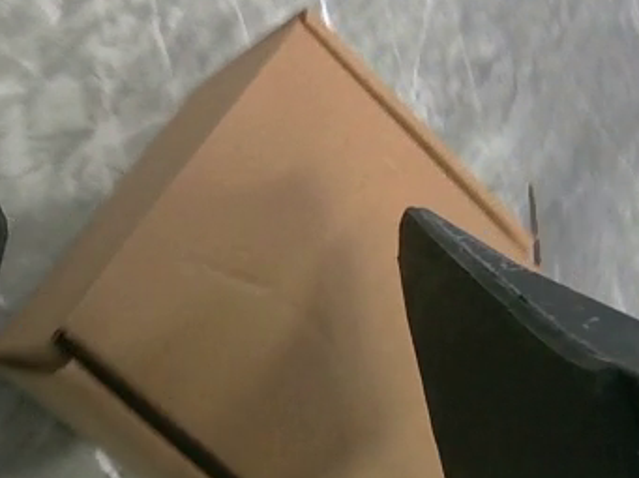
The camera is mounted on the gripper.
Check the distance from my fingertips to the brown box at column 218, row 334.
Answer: Roughly 2.6 cm.
